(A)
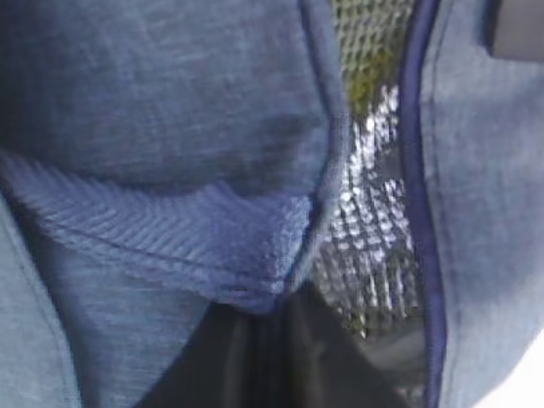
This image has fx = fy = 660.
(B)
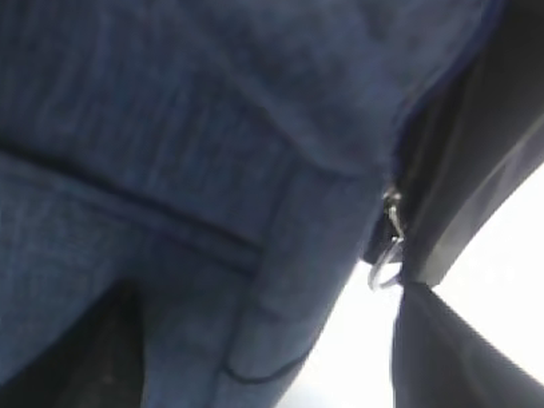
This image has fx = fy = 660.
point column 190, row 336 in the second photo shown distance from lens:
120 mm
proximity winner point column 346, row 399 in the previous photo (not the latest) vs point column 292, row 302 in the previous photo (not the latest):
point column 346, row 399 in the previous photo (not the latest)
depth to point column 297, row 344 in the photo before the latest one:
95 mm
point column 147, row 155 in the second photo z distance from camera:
109 mm
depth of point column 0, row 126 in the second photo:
110 mm
